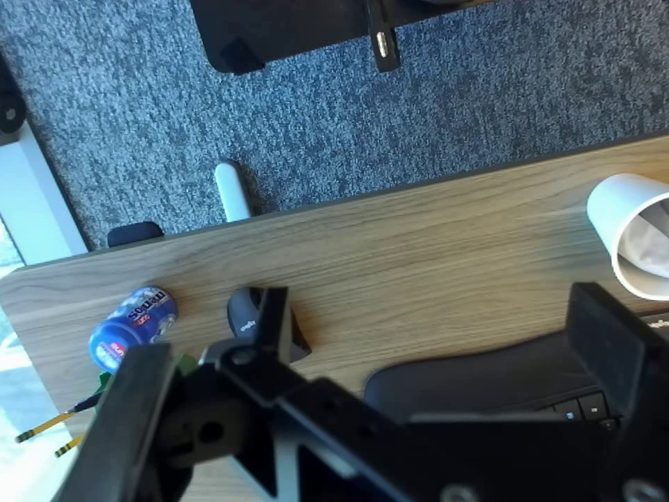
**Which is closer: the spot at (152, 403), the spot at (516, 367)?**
the spot at (152, 403)

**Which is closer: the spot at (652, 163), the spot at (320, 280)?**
the spot at (652, 163)

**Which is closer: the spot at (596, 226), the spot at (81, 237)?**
the spot at (596, 226)

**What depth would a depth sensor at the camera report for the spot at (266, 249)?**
54.8 cm

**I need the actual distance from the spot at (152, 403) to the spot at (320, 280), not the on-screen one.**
45.5 cm

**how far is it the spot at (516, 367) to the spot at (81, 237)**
129.1 cm

